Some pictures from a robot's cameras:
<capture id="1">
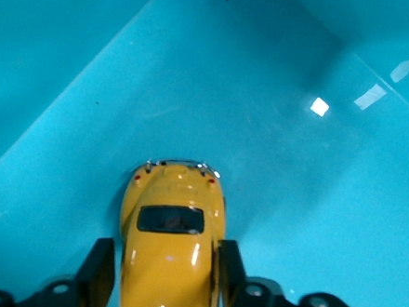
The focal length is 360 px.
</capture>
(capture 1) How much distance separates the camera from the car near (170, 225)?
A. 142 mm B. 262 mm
A. 142 mm

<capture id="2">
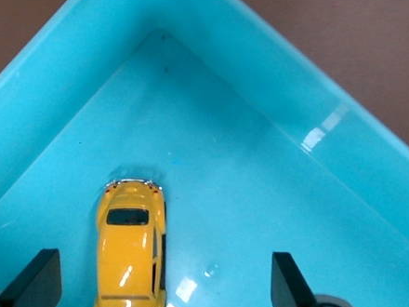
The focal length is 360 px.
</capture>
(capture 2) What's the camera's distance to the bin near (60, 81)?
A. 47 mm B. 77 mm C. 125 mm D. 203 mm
D. 203 mm

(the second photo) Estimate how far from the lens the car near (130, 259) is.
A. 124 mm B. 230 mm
B. 230 mm

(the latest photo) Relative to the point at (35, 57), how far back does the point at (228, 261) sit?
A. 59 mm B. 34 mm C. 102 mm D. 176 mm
C. 102 mm

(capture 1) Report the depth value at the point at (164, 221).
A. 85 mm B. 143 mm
B. 143 mm

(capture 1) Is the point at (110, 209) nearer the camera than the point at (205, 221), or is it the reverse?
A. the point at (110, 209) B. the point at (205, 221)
B. the point at (205, 221)

